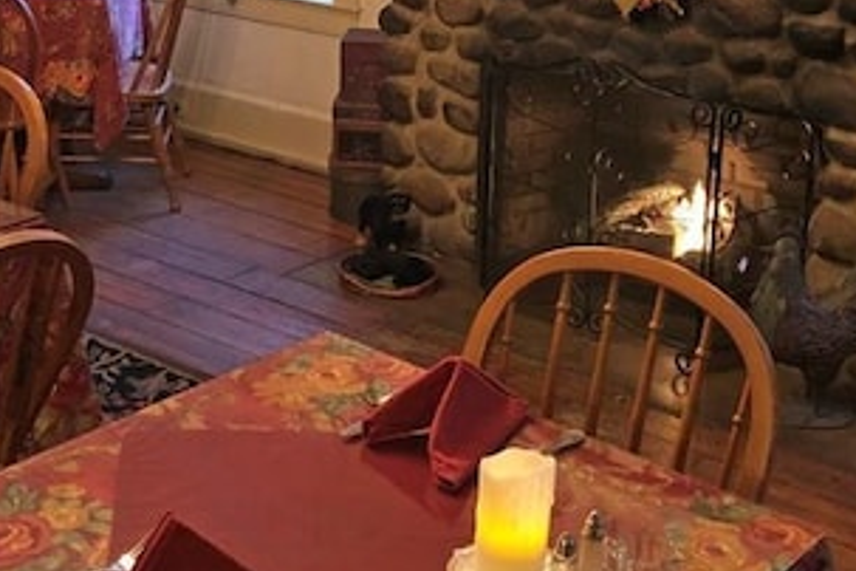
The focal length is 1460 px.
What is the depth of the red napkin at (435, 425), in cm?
172.8
